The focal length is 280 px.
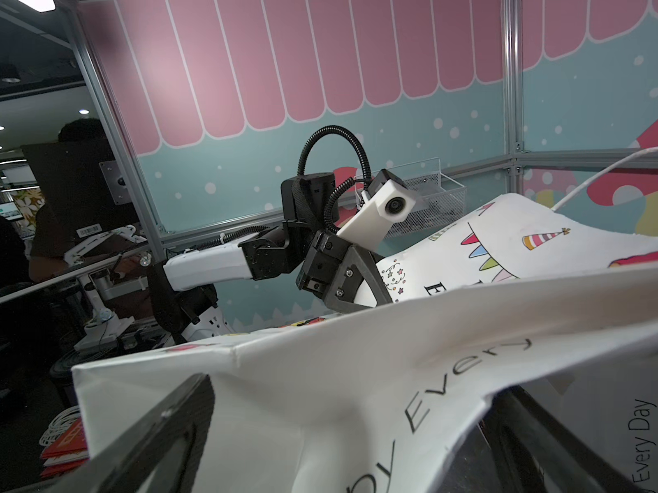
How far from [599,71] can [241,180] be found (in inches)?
33.11

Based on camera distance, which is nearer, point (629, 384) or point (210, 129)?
point (629, 384)

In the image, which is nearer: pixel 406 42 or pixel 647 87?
pixel 647 87

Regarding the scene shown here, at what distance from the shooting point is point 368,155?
756mm

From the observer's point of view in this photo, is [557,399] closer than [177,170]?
Yes

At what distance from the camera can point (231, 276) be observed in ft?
1.456

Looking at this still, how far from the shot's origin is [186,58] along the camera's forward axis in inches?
25.87

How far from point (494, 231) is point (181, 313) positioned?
0.494 meters

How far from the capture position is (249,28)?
65.3 cm

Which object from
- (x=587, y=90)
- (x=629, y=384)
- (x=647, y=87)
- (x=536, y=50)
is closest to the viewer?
(x=629, y=384)

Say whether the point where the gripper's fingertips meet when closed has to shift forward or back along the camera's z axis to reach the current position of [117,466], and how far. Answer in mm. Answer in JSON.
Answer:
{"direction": "back", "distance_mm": 34}

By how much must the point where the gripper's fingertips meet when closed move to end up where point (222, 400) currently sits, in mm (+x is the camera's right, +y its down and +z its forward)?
(-52, 14, 27)

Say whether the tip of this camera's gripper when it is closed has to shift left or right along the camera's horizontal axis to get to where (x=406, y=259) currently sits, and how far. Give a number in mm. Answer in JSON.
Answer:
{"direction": "right", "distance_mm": 72}

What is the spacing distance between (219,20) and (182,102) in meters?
0.196

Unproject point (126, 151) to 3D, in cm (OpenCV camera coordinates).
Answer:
(-48.4, -21.3, 68.4)

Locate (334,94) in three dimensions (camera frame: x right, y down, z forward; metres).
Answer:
(0.016, -0.369, 0.709)

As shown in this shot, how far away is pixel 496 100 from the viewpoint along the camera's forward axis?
751 mm

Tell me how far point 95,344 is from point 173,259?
1.038 meters

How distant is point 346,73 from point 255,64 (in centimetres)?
22.7

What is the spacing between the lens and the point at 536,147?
0.716 meters

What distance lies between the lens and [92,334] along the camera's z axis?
3.931 feet

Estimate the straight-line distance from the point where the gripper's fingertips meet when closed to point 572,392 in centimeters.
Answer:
33.5

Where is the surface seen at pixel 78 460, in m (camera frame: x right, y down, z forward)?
(-0.578, 0.463, 0.687)

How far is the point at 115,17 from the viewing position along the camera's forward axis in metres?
0.620

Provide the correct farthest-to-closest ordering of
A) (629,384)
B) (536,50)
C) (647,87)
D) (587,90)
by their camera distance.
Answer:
(536,50) → (587,90) → (647,87) → (629,384)

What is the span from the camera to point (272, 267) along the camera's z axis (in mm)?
402

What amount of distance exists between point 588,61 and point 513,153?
0.827 feet
